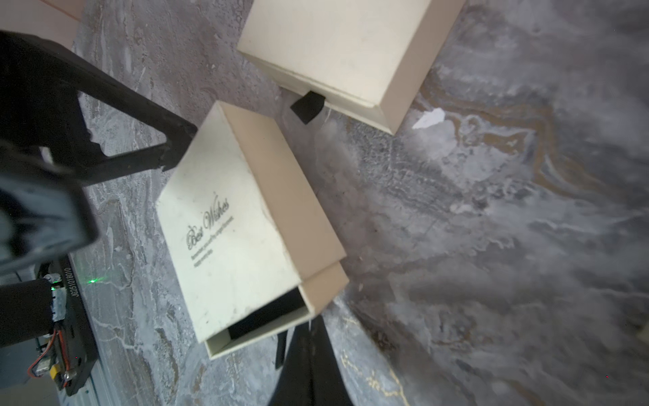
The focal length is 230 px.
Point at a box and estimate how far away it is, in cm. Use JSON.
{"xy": [258, 252], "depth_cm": 9.1}
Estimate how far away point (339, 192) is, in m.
0.119
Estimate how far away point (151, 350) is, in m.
0.193
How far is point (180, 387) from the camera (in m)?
0.172
